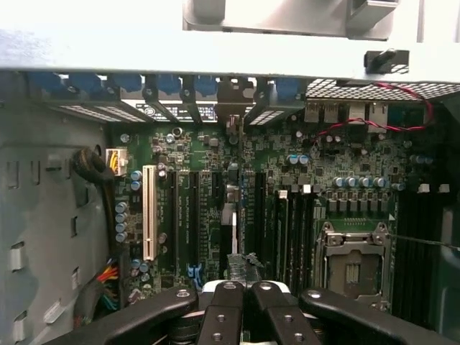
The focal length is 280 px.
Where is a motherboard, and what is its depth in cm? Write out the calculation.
Location: (297, 199)
Endpoints: (116, 200), (397, 208)
Size in pixels = √((397 - 116)² + (208 - 200)²) = 281 px
Physical size ≈ 27.3 cm
Distance from the camera = focal length × physical size / size in pixels = 280 × 27.3 / 281 = 27.2 cm
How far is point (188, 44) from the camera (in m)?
0.11
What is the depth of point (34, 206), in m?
0.16
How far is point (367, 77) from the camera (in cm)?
11.8
